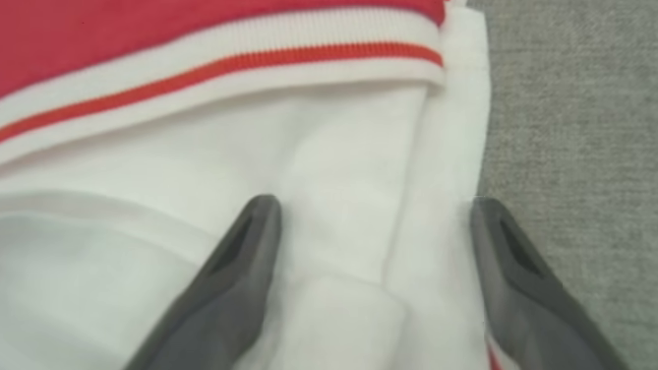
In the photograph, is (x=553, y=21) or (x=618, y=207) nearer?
(x=618, y=207)

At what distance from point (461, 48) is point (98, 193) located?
0.093m

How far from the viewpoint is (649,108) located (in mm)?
99

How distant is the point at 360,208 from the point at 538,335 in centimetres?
4.3

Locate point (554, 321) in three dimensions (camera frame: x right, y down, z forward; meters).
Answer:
(0.035, 0.021, 0.073)

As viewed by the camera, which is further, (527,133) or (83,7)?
(83,7)

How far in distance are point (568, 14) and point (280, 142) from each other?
0.253 feet

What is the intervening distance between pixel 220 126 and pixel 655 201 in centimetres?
9.5

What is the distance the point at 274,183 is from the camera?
0.112 metres

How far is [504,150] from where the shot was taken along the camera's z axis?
102mm

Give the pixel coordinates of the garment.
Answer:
[73, 34]

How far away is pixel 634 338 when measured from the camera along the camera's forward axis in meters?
0.081

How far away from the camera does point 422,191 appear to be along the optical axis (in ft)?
0.339

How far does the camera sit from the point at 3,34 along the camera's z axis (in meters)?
0.142

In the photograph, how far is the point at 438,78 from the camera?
110mm

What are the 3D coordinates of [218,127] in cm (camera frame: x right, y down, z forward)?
(-2.7, -1.4, 11.9)

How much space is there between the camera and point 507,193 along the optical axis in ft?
0.319
